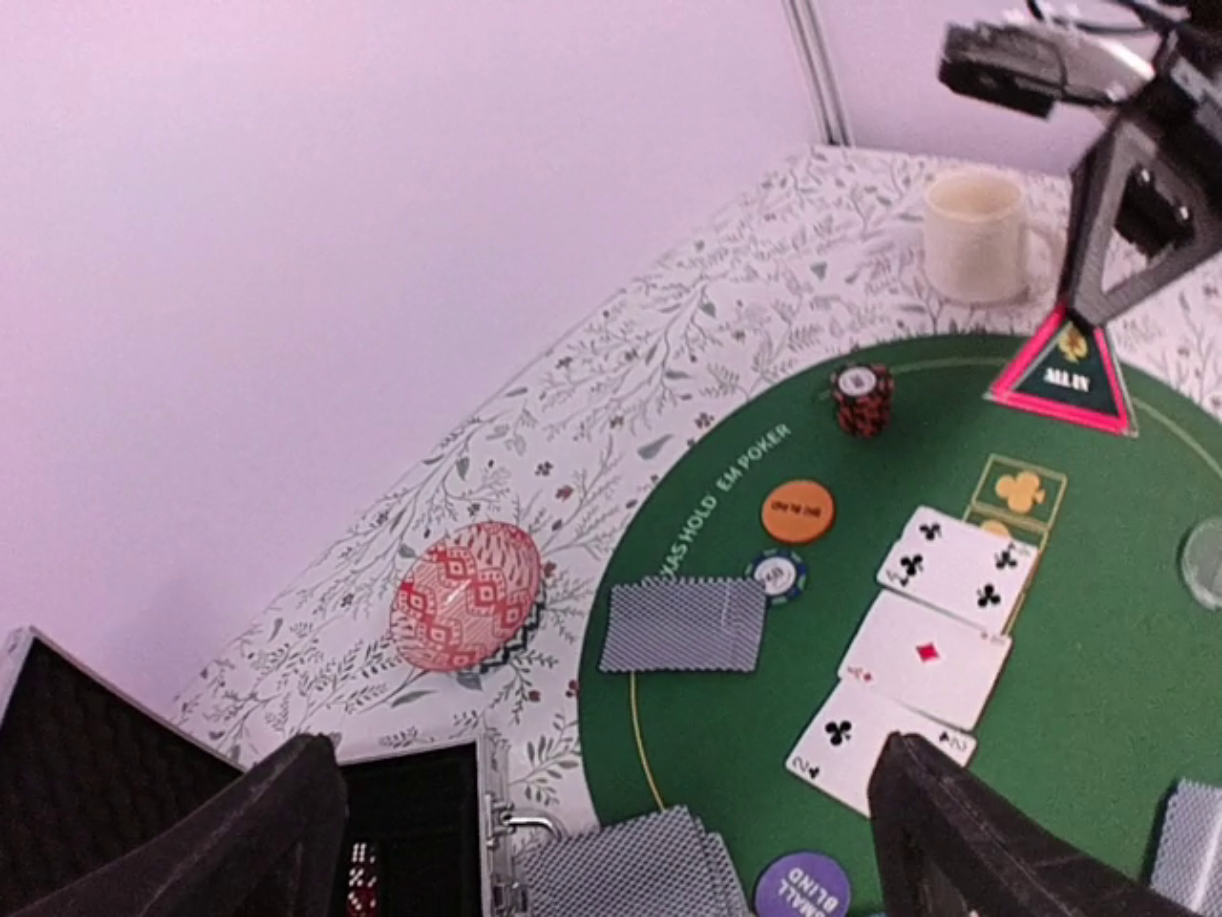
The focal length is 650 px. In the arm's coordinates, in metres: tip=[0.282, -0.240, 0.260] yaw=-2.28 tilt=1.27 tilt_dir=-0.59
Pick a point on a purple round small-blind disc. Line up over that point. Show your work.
Purple round small-blind disc: at (804, 883)
Where the gripper would land: (789, 901)
Gap right in the image ~ 0.008 m
Gap up in the image ~ 0.009 m
Image right, in the arm's axes = (cos(yaw), sin(yaw)) = (cos(-2.28), sin(-2.28)) = (-0.651, -0.759)
Image up, in the arm's axes = (-sin(yaw), cos(yaw)) = (0.759, -0.651)
Move = gap right * image right + gap up * image up = 0.008 * (-0.651, -0.759) + 0.009 * (0.759, -0.651) = (0.002, -0.012) m
Goal = tip + move = (0.282, -0.240) + (0.002, -0.012) = (0.284, -0.252) m
Distance to move = sqrt(0.002**2 + (-0.012)**2) = 0.012 m
Lined up already (within 0.02 m)? 0.012 < 0.02, so yes
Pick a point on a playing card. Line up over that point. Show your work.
Playing card: at (936, 663)
Where the gripper would land: (789, 901)
Gap right in the image ~ 0.097 m
Gap up in the image ~ 0.111 m
Image right, in the arm's axes = (cos(yaw), sin(yaw)) = (cos(-2.28), sin(-2.28)) = (-0.651, -0.759)
Image up, in the arm's axes = (-sin(yaw), cos(yaw)) = (0.759, -0.651)
Move = gap right * image right + gap up * image up = 0.097 * (-0.651, -0.759) + 0.111 * (0.759, -0.651) = (0.021, -0.146) m
Goal = tip + move = (0.282, -0.240) + (0.021, -0.146) = (0.303, -0.386) m
Distance to move = sqrt(0.021**2 + (-0.146)**2) = 0.148 m
Lined up already (within 0.02 m)? 0.148 >= 0.02, so no
